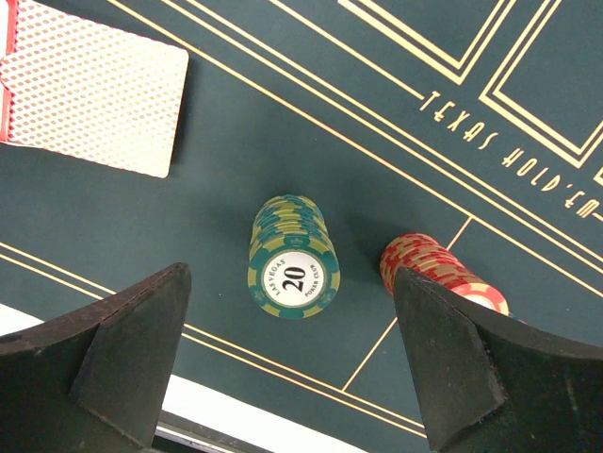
Q1. How much farther into the scene does the surface at (x=101, y=142) lie than the surface at (x=276, y=243)?
A1. Around 1.0 inches

Q2. Of the surface at (x=366, y=80) and the surface at (x=225, y=266), is the latter farther from the camera? Answer yes or no.
A2. Yes

Q3. I want to know how far the surface at (x=101, y=142) is from the surface at (x=551, y=427).
A3. Around 7.8 inches

Q4. What distance is the surface at (x=551, y=427) from the camera at?
A4. Around 2.4 inches

Q5. Roughly how far is the surface at (x=335, y=173) from the surface at (x=276, y=243) in the actual scene?
A5. Around 2.9 inches

Q6. Please compute the straight-line distance between the surface at (x=225, y=266) and the surface at (x=366, y=80).
A6. Around 5.3 inches

